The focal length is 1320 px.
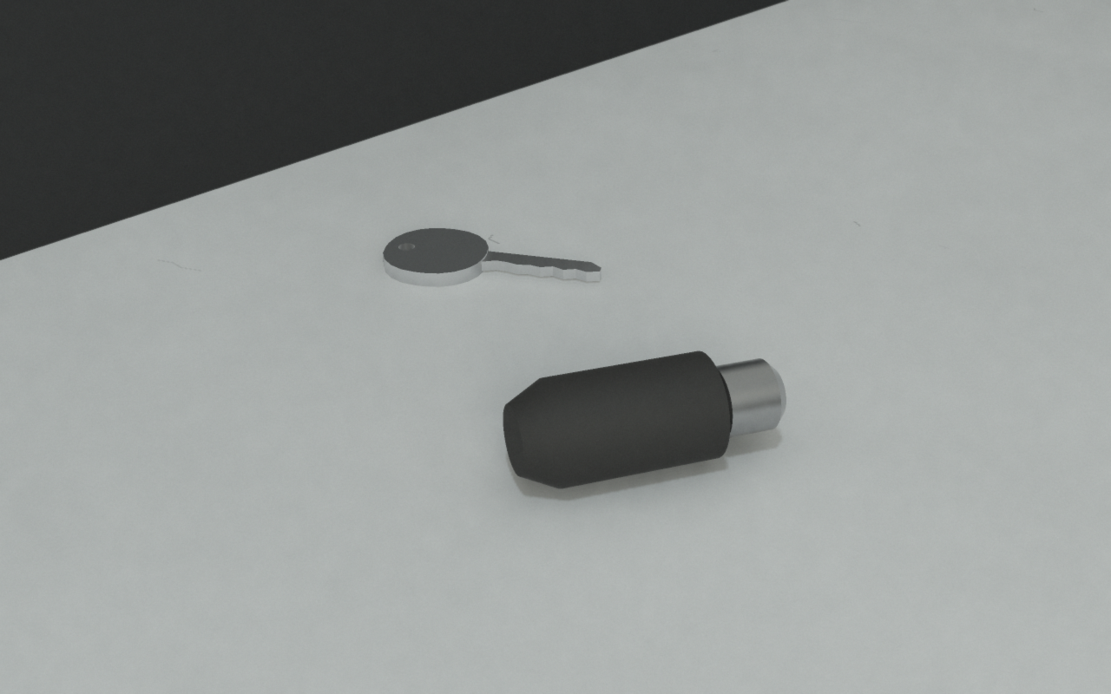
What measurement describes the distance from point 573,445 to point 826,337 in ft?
0.279

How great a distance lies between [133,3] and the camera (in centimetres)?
57.0

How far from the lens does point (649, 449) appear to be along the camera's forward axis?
0.769 feet

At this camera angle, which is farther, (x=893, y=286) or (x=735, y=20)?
(x=735, y=20)

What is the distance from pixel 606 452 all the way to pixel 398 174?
16.3 centimetres

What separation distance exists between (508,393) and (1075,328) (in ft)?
0.422

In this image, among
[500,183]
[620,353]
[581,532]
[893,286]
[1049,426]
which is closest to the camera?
[581,532]

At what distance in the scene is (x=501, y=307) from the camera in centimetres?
30.2

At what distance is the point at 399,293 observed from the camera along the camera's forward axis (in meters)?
0.308

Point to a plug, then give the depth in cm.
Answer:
(637, 417), 23.2 cm

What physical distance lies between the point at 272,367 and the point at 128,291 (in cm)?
5.3

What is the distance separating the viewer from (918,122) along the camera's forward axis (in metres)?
0.406

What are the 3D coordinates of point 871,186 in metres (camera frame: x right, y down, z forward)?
(0.087, -0.044, 0.363)

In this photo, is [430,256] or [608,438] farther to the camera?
[430,256]

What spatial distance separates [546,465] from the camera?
0.231m

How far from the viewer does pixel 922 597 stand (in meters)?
0.215

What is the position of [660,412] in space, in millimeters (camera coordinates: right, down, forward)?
(19, 12, 234)

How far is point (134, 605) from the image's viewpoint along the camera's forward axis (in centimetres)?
21.4
